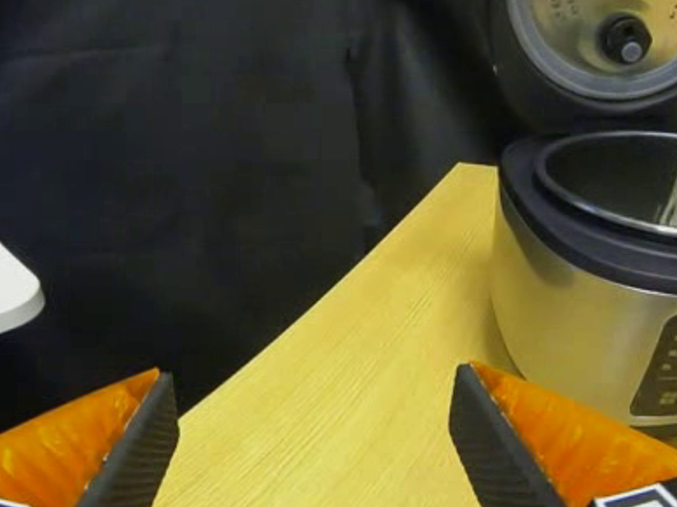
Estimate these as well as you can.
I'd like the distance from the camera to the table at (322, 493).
That's 29.0 cm.
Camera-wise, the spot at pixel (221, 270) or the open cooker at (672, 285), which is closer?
Pretty sure it's the open cooker at (672, 285).
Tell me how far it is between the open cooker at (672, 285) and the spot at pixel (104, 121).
That's roughly 73.7 cm.
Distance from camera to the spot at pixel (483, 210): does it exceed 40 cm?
Yes.
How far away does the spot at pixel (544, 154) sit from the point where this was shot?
Depth: 35.0 cm.
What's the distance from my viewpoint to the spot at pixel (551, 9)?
The camera is 34.8 cm from the spot at pixel (551, 9).
